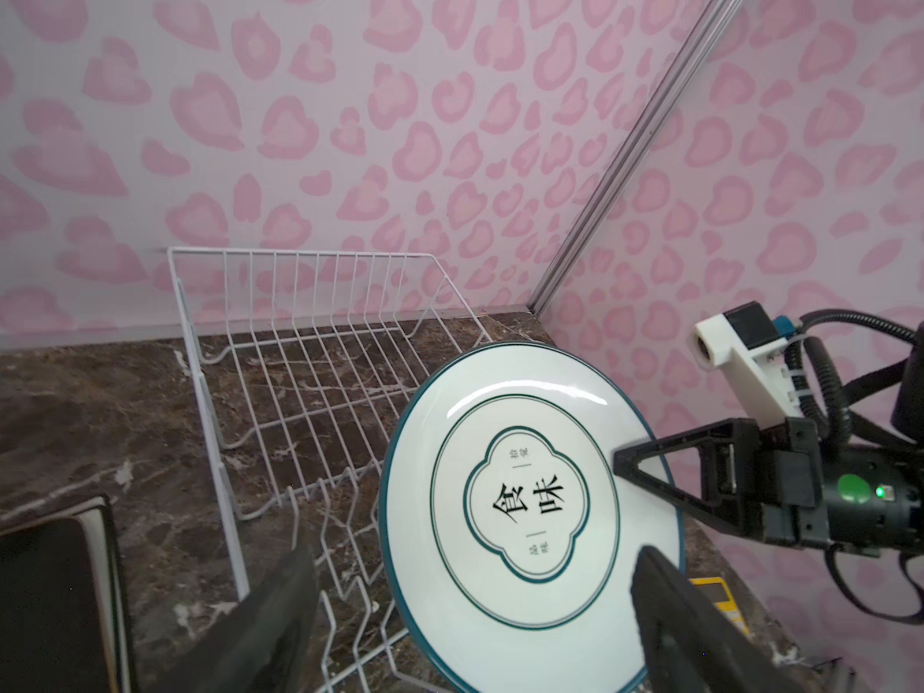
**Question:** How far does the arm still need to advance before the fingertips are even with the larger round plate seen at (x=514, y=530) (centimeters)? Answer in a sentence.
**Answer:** The remaining forward travel before the fingers are even with the larger round plate seen at (x=514, y=530) is 10.5 cm.

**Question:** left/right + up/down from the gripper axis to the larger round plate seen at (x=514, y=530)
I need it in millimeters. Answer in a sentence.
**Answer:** Aligning the claw with the larger round plate seen at (x=514, y=530) in the gripper frame takes 29 mm to the right and 116 mm down.

